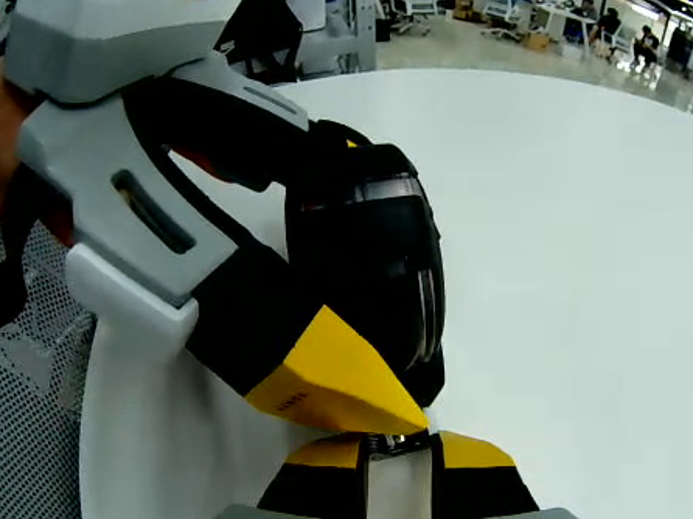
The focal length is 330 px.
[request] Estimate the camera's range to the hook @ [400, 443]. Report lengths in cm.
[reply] About 11.0 centimetres.
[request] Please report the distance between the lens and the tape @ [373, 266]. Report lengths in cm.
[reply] Close to 8.0 centimetres.
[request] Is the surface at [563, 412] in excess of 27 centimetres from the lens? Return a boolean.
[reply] False
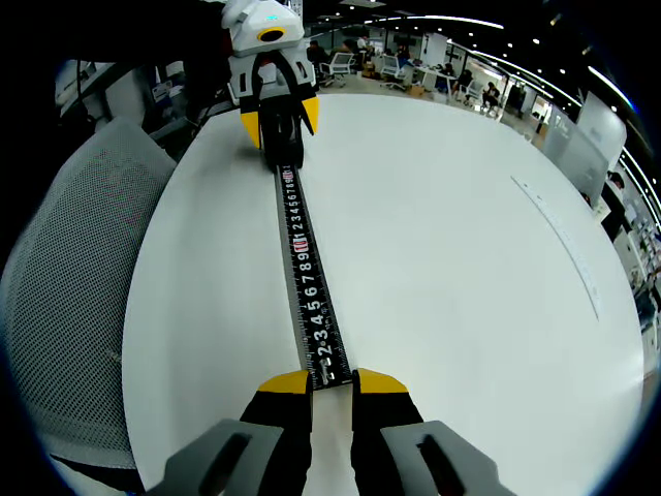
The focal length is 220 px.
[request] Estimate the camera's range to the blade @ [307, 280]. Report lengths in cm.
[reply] About 15.4 centimetres.
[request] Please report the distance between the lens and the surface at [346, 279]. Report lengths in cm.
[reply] Close to 16.2 centimetres.
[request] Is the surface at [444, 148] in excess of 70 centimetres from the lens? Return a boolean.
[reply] False
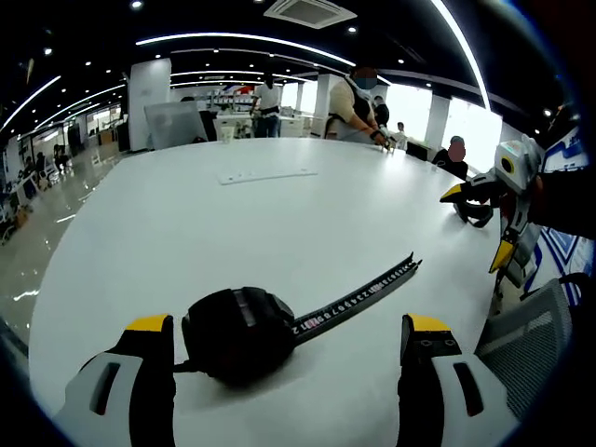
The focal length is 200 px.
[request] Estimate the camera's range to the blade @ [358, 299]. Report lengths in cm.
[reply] About 22.2 centimetres.
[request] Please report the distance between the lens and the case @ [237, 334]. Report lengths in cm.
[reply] Close to 10.1 centimetres.
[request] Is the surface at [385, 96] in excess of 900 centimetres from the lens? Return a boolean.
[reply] False
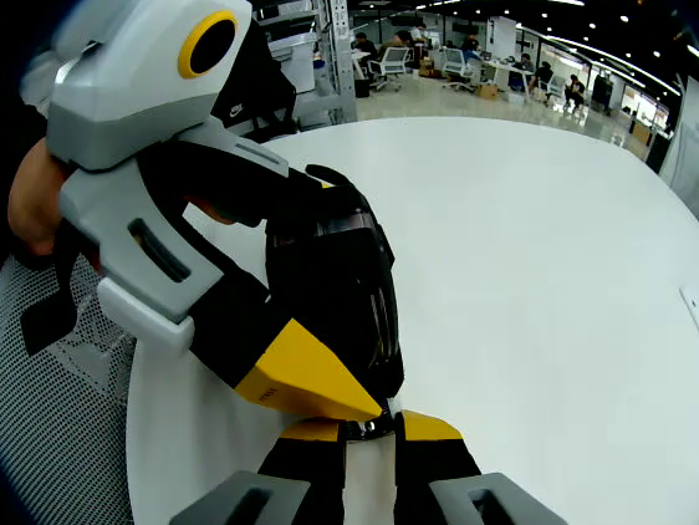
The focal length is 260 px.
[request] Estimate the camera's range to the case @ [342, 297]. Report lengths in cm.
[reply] About 7.7 centimetres.
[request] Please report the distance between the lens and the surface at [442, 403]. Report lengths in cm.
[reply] Close to 12.0 centimetres.
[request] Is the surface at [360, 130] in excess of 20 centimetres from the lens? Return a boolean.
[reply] True
